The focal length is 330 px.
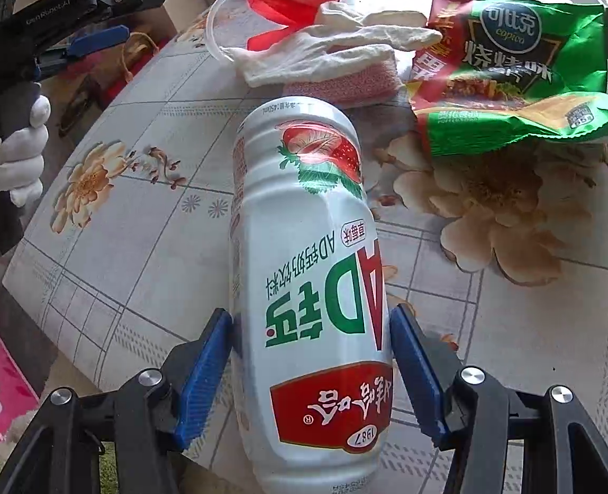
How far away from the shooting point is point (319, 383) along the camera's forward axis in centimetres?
8.9

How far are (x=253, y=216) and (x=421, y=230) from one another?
0.267 feet

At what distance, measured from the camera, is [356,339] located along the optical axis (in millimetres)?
95

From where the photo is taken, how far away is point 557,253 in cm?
12.2

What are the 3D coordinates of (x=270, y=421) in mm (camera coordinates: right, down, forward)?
(-11, 54, 91)

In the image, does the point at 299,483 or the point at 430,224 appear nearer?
the point at 299,483

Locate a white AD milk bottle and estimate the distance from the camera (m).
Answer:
(306, 266), 0.102 m

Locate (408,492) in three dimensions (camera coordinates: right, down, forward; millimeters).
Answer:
(41, 99, 98)

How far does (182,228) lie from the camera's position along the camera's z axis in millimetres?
188

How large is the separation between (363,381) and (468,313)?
0.06 metres

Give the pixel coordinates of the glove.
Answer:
[327, 48]

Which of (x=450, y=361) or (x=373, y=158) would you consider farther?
(x=373, y=158)

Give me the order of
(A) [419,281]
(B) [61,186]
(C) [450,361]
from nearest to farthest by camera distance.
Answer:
(C) [450,361]
(A) [419,281]
(B) [61,186]

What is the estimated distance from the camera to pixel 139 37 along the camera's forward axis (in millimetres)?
905

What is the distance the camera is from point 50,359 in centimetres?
17.5

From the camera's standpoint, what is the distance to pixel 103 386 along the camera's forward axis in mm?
155

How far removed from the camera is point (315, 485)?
0.276 ft

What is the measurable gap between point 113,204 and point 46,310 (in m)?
0.10

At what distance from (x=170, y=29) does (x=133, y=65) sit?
21.4 cm
